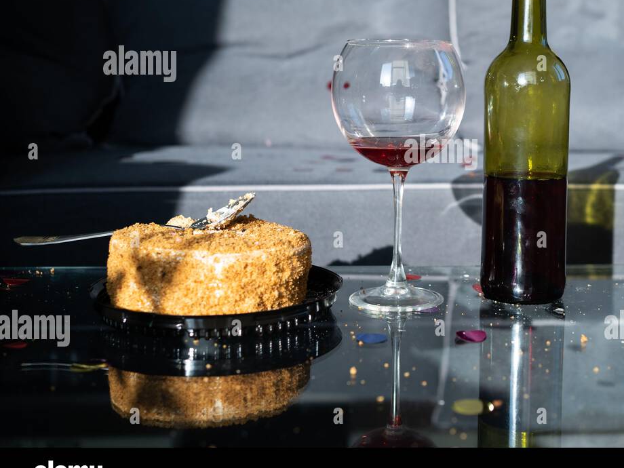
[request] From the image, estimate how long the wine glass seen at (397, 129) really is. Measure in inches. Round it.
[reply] I make the wine glass seen at (397, 129) about 9 inches.
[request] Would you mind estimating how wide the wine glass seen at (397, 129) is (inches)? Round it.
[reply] Just about 4 inches.
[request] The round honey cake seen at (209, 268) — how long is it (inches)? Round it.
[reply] I make the round honey cake seen at (209, 268) about 6 inches.
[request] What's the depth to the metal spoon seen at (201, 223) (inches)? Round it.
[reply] It's roughly 40 inches from the lens.
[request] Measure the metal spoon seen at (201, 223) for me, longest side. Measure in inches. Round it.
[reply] It comes to about 8 inches.
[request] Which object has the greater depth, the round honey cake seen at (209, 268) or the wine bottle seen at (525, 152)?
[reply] My answer is the wine bottle.
